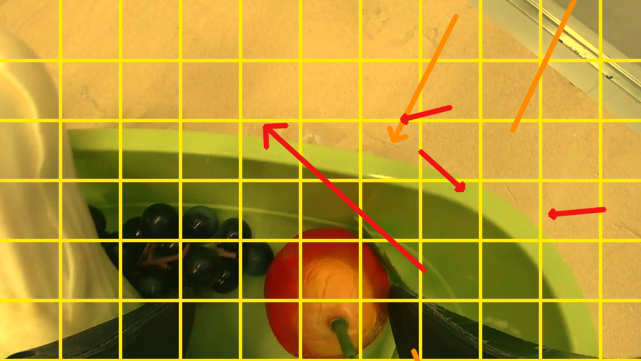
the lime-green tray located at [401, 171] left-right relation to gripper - right
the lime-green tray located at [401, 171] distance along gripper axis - 1 cm
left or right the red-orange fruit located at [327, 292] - right
